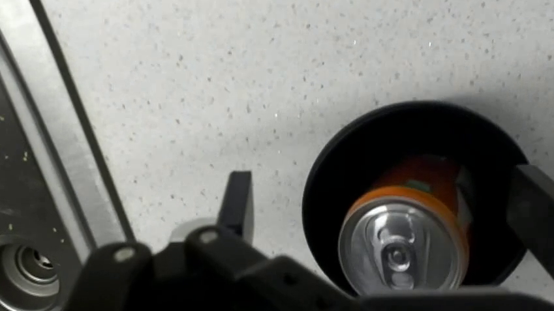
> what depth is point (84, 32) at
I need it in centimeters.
About 29.6 cm from the camera.
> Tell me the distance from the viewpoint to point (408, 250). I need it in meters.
That's 0.215 m.
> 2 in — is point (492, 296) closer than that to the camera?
Nope
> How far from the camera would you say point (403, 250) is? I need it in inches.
Estimated at 8.5 in.
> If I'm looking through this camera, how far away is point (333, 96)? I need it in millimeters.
Estimated at 291 mm.
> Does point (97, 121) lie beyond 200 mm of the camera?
Yep
